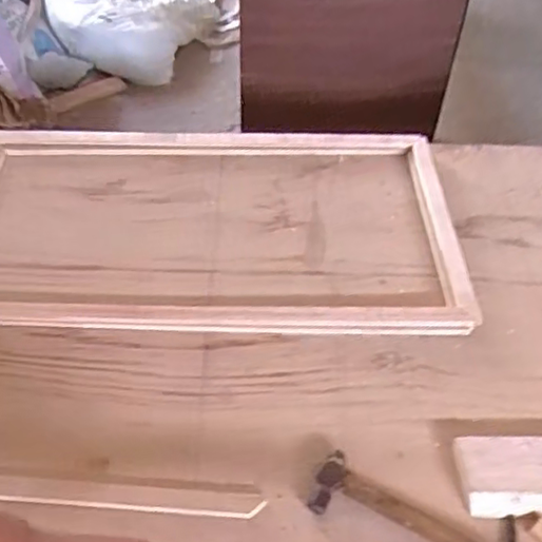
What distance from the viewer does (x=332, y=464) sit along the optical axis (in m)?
0.65

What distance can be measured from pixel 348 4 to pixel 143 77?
854 millimetres

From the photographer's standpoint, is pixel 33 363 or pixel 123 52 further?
pixel 123 52

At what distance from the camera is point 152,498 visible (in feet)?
2.06

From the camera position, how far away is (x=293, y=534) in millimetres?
621

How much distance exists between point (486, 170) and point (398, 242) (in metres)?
0.18

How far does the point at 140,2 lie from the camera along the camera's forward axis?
6.445 ft

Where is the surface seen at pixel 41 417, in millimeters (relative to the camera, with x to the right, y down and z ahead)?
(-234, 149, 678)

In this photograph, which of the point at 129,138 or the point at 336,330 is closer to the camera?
the point at 336,330

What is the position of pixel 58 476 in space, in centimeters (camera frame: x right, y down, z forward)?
(-20.2, 19.5, 63.6)

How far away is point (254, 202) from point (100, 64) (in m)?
1.29

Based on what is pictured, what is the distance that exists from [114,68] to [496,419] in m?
1.60

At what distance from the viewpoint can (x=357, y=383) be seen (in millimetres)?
716

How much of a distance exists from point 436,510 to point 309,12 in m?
1.01

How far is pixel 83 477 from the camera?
0.64 m

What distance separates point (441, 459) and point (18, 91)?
4.984 feet

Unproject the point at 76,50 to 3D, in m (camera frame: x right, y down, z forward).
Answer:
(-0.568, -0.646, 1.896)

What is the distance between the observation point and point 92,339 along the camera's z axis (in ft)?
2.40

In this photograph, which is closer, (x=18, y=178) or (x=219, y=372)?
(x=219, y=372)

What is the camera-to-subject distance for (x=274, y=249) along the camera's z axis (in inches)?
32.34

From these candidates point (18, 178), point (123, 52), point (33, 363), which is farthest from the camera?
point (123, 52)

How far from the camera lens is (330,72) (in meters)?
1.47

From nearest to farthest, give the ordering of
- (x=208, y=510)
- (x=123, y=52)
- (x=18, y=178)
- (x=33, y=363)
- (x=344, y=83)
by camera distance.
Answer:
(x=208, y=510) → (x=33, y=363) → (x=18, y=178) → (x=344, y=83) → (x=123, y=52)
